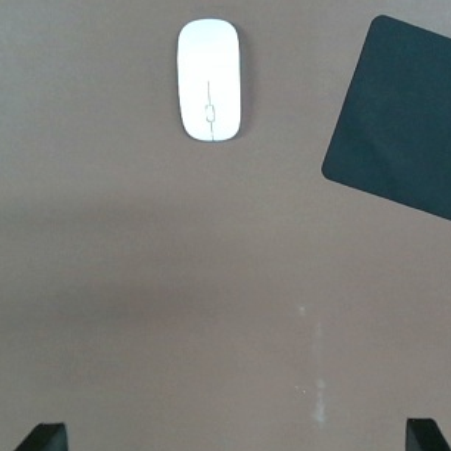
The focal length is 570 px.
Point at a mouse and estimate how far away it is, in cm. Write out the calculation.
Location: (207, 47)
Edges: (206, 18), (211, 140)
Size in the image = √((211 − 206)² + (140 − 18)²) = 122 px
Actual size ≈ 11.3 cm
Depth = focal length × actual size ÷ size in the image = 570 × 11.3 ÷ 122 = 52.8 cm
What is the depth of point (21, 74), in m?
0.553
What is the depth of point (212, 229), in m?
0.581
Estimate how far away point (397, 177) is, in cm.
56.5
